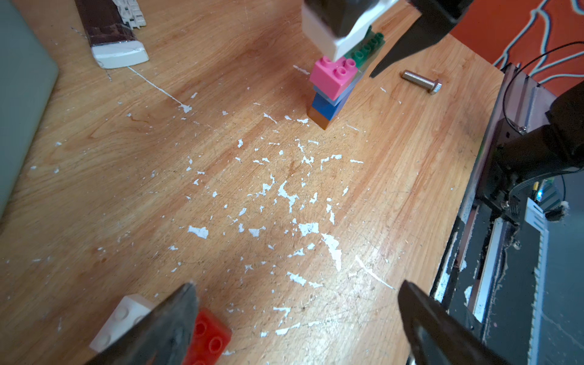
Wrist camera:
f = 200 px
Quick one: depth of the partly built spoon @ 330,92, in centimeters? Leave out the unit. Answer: 19.6
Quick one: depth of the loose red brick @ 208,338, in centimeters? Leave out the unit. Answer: 15.5
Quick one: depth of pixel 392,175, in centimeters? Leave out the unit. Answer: 27.7
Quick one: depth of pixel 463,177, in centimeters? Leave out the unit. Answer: 30.5
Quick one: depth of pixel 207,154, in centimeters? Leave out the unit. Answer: 23.2
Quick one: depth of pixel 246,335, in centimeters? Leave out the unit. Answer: 17.7
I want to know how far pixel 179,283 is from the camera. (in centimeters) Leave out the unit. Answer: 18.1
